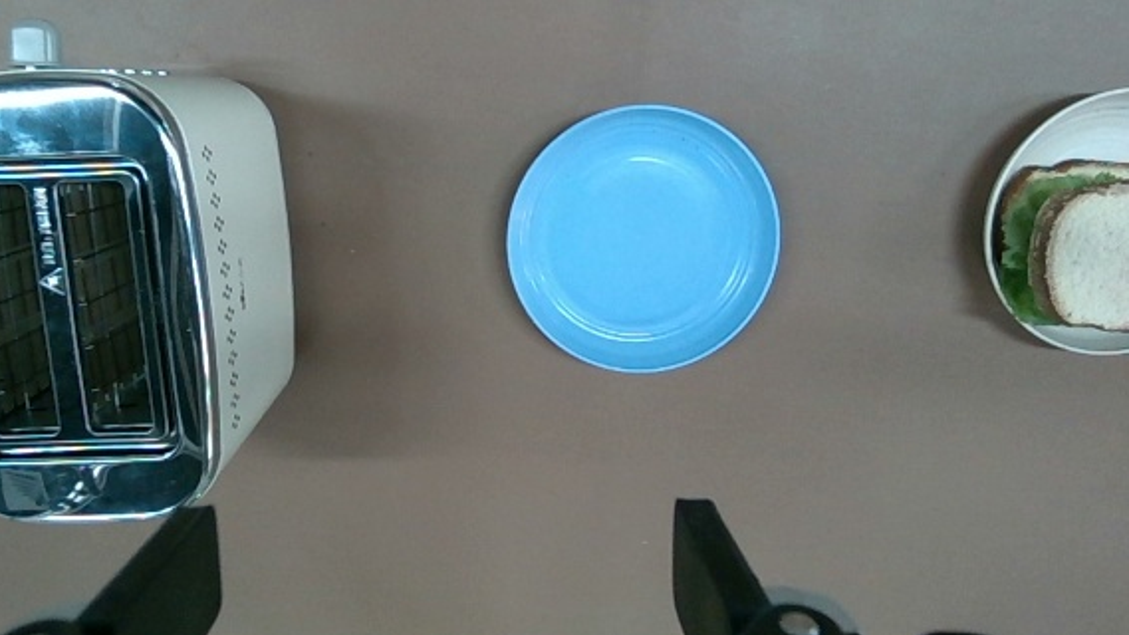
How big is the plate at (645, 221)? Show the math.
Physical size ≈ 19.7 cm
Opposite edges: (508, 239), (778, 239)
Size in the image = 778 - 508 = 270 px
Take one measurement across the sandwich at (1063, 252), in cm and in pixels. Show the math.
Physical size ≈ 11.8 cm
Opposite edges: (1063, 163), (1063, 324)
Size in the image = 324 - 163 = 161 px
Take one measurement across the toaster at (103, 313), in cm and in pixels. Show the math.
Physical size ≈ 24.6 cm
Opposite edges: (81, 71), (122, 517)
Size in the image = sqrt((122 - 81)^2 + (517 - 71)^2) = 448 px
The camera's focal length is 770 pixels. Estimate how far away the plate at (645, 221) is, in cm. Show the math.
Distance from the camera = focal length * physical size / size in the image = 770 * 19.7 / 270 = 56.2 cm
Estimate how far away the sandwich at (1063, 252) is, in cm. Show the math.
Distance from the camera = focal length * physical size / size in the image = 770 * 11.8 / 161 = 56.4 cm
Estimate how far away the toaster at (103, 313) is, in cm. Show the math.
Distance from the camera = focal length * physical size / size in the image = 770 * 24.6 / 448 = 42.3 cm
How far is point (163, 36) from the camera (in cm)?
55.5
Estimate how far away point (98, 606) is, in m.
0.12
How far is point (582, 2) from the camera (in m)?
0.55
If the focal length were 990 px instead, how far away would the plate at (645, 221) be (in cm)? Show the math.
Distance from the camera = focal length * physical size / size in the image = 990 * 19.7 / 270 = 72.2 cm
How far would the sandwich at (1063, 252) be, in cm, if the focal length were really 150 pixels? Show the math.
Distance from the camera = focal length * physical size / size in the image = 150 * 11.8 / 161 = 11.0 cm
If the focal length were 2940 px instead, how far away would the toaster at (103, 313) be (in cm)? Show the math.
Distance from the camera = focal length * physical size / size in the image = 2940 * 24.6 / 448 = 161.4 cm
